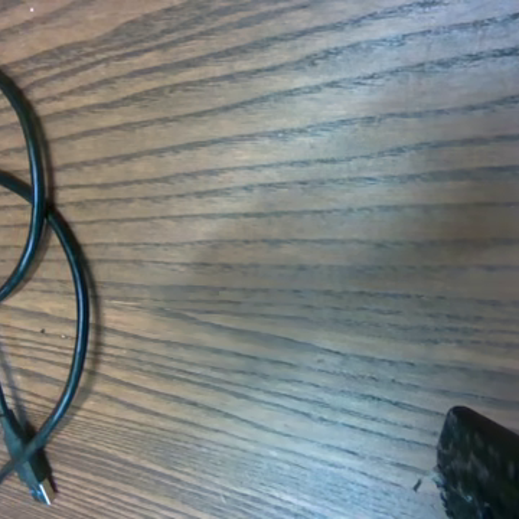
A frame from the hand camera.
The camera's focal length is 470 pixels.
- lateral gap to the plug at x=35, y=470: Left by 85 millimeters
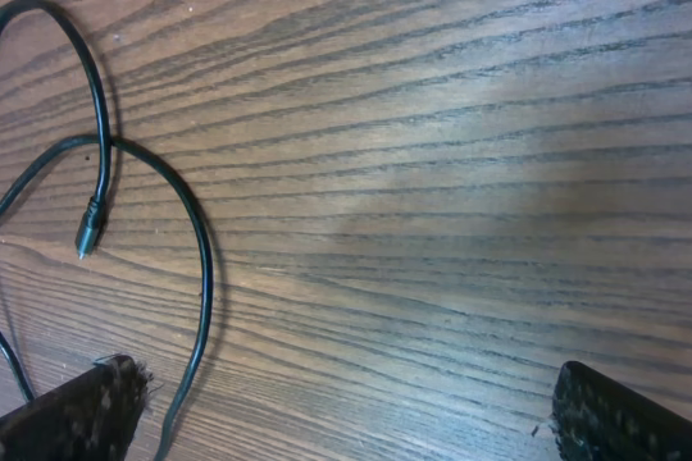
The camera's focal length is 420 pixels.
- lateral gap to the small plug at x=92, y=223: Left by 140 millimeters
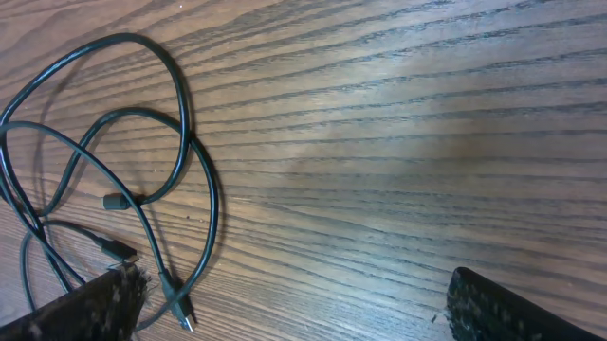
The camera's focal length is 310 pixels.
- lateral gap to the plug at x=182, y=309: Left by 85 millimeters
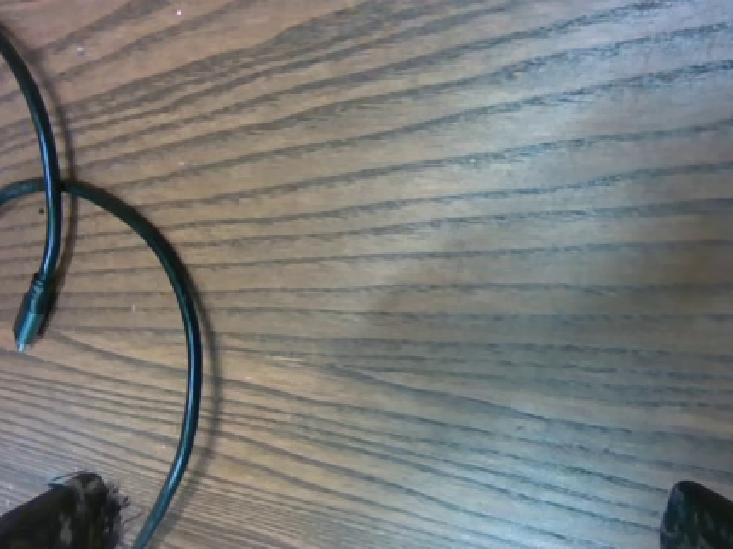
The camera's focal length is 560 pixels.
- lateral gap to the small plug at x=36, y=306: Left by 146 millimeters
